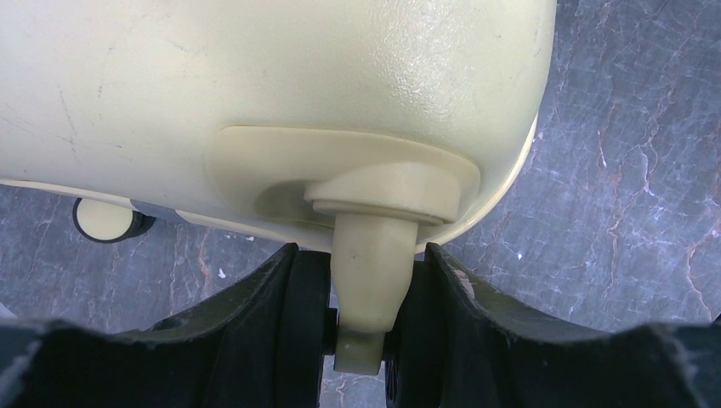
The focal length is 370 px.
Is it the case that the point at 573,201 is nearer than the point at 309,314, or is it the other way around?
the point at 309,314

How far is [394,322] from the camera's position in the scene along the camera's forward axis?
11.4cm

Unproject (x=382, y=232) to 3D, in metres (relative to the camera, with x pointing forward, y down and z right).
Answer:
(0.102, 0.007, 0.004)

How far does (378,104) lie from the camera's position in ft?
0.300

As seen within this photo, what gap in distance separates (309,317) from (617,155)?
32.9 centimetres

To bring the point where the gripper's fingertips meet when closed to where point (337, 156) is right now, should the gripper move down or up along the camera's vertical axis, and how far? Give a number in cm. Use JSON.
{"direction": "up", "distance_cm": 3.1}

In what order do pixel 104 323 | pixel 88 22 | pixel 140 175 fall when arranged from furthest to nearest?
pixel 104 323
pixel 140 175
pixel 88 22

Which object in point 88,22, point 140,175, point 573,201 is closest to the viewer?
point 88,22

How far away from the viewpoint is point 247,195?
111mm

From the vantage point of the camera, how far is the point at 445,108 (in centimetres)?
9.3

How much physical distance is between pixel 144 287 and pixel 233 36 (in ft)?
1.236

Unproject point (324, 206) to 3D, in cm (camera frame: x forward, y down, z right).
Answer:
(10.2, 0.0, -1.2)

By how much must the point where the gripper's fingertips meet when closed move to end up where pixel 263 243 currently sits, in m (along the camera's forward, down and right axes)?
(0.214, 0.019, -0.100)

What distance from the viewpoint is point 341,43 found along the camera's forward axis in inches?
3.37

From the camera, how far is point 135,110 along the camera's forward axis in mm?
99

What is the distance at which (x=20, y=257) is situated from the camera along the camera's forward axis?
401 mm

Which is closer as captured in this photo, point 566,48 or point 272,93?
point 272,93

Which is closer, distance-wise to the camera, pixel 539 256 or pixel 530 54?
pixel 530 54

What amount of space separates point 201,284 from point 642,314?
1.354 ft

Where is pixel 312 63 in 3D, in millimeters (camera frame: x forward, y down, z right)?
(88, -34, -13)

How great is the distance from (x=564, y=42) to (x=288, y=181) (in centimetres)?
33.4

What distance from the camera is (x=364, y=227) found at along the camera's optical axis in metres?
0.103

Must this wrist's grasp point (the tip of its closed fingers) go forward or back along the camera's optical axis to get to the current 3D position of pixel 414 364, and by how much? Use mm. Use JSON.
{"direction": "back", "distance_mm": 40}

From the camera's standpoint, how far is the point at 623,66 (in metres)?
0.322

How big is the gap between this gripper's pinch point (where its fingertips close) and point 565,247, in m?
0.254

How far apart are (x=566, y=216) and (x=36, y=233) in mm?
547

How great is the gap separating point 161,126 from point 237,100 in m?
0.025
